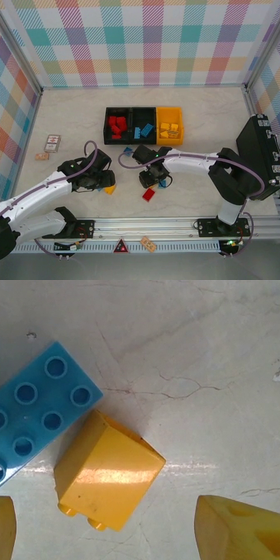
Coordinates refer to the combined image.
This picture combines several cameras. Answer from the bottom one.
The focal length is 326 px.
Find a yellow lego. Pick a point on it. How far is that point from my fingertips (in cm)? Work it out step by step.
Where the fingertips would meet: pixel (104, 513), depth: about 9.3 cm
Yellow lego: pixel (108, 472), depth: about 13.6 cm
Forward = object depth - fingertip depth = 13.6 - 9.3 = 4.3 cm
Right of the fingertips: about 0.2 cm
Down from the fingertips: about -0.1 cm
Straight-line distance = sqrt(forward^2 + right^2 + down^2) = sqrt(4.3^2 + 0.2^2 + (-0.1)^2) = 4.3 cm
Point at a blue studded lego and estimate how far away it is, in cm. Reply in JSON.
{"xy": [24, 414], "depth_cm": 13.5}
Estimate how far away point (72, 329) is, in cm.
15.3
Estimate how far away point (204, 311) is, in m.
0.17
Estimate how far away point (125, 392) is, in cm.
16.4
